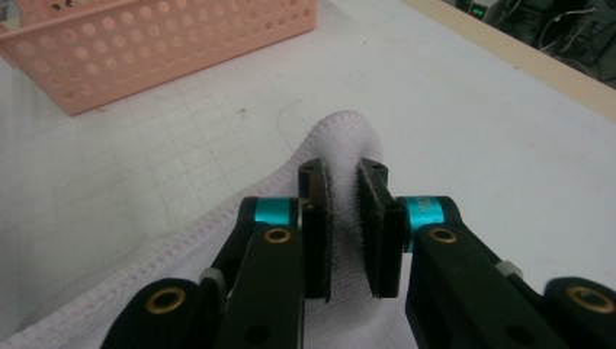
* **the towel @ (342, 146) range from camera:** 13.4cm
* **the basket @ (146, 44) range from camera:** 27.6cm
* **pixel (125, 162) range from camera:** 25.4cm
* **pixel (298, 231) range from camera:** 7.1cm
